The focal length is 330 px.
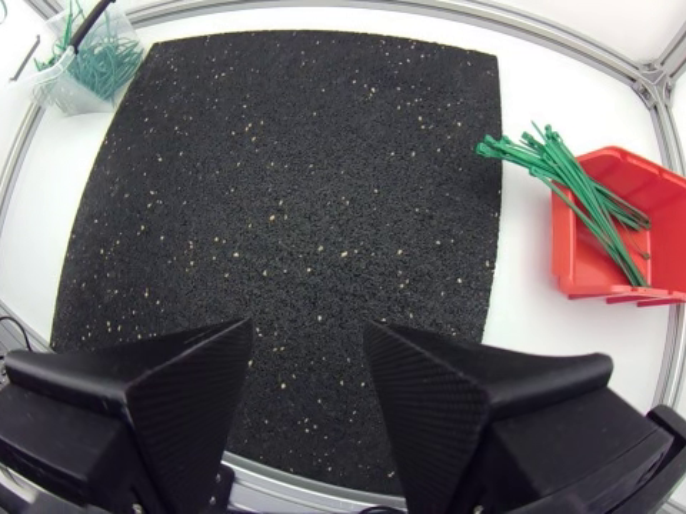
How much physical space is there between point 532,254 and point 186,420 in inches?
15.03

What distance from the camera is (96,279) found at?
36.8 centimetres

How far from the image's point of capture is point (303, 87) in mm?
385

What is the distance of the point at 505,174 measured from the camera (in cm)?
35.6

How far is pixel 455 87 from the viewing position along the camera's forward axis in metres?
0.367

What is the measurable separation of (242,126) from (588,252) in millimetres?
476

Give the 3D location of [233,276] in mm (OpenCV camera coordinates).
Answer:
(-123, 23, 352)

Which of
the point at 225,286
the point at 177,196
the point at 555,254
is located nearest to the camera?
the point at 555,254

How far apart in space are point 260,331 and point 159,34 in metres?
0.604

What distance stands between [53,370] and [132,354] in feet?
0.061

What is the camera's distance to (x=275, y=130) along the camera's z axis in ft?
1.239

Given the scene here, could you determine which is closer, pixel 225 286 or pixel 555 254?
pixel 555 254

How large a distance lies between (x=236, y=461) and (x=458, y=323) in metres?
0.292

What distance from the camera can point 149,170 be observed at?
0.387m

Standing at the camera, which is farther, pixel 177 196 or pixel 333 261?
pixel 177 196

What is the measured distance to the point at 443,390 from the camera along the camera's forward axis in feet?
0.213

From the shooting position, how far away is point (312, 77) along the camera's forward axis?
387 millimetres

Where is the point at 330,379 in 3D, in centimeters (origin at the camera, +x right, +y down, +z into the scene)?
(-1.1, 12.9, 32.6)

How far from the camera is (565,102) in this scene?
366mm

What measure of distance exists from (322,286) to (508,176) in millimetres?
260

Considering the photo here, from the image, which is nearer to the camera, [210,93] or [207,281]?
[207,281]

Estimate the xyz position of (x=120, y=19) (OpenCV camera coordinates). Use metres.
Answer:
(-0.364, -0.401, 0.337)

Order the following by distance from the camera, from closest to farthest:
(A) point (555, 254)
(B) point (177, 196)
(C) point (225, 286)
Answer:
1. (A) point (555, 254)
2. (C) point (225, 286)
3. (B) point (177, 196)
